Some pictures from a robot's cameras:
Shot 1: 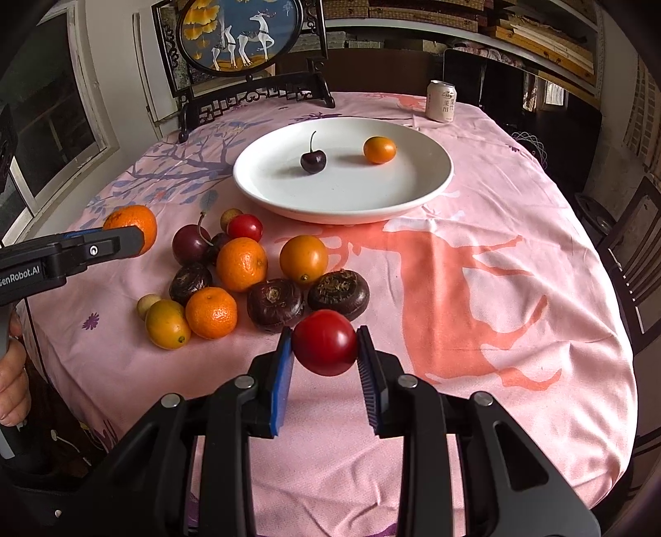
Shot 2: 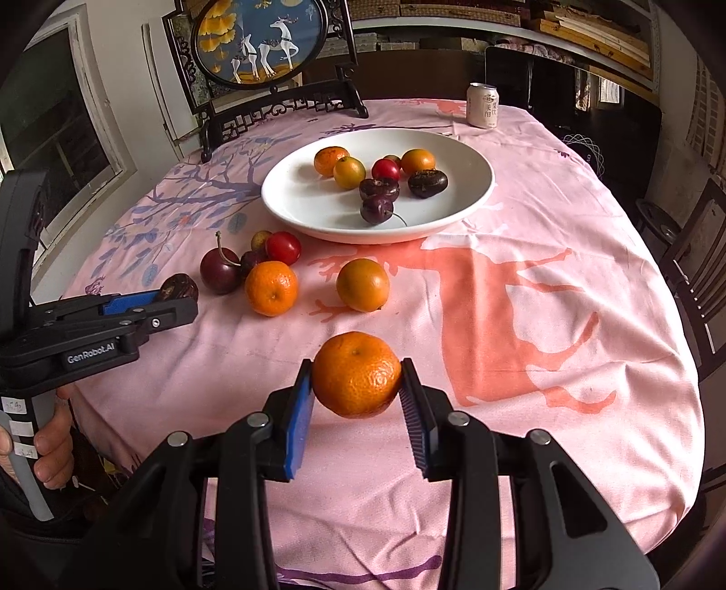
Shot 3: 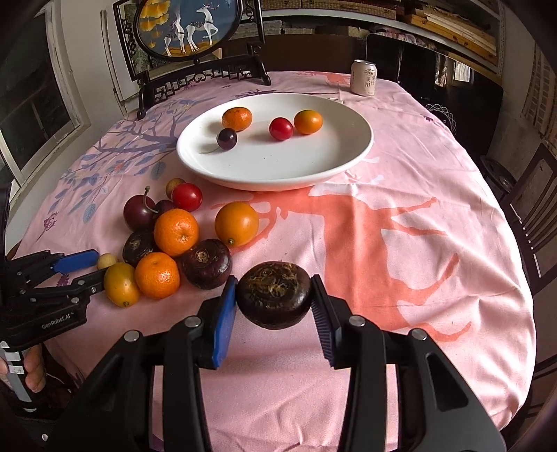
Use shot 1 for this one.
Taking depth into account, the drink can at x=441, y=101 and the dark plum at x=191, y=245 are 52.1cm apart.
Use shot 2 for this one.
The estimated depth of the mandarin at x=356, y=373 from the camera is 10.3cm.
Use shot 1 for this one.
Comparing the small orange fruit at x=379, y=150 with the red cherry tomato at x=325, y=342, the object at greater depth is the small orange fruit.
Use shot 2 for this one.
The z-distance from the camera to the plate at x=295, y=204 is 28.8cm.
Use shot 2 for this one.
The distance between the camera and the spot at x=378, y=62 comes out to 90.6cm.
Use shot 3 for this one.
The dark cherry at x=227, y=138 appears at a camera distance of 24.9cm.
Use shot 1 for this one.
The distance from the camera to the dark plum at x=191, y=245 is 19.7cm.
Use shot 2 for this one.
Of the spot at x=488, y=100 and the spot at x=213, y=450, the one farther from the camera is the spot at x=488, y=100.
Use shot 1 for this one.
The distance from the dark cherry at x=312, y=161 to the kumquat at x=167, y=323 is 22.5cm.
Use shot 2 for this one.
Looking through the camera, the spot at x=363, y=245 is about 24.4cm away.
